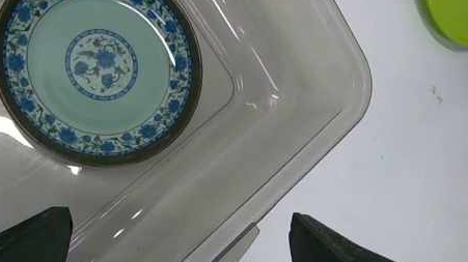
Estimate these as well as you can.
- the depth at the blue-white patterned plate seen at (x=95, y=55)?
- 30.1 cm
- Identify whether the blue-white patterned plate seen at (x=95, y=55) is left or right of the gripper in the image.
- Left
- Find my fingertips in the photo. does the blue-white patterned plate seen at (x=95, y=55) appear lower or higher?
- Higher
